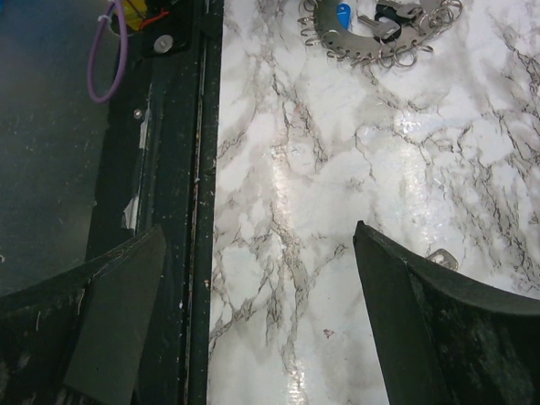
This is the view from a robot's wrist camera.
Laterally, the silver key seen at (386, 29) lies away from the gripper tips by 12.7 cm to the right.
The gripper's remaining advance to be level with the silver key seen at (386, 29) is 28.1 cm.
